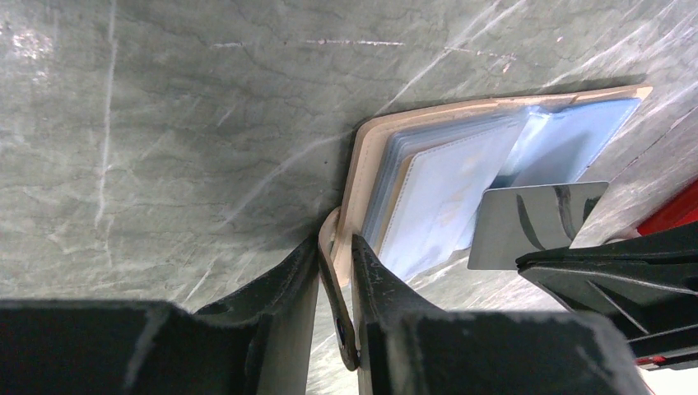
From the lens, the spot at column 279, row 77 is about 9.1 centimeters away.
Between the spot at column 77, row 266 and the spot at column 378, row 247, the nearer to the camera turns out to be the spot at column 77, row 266.
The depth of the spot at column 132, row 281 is 12.0 centimeters.
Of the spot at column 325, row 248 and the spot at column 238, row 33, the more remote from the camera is the spot at column 325, row 248.
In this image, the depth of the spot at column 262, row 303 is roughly 7.8 centimeters.
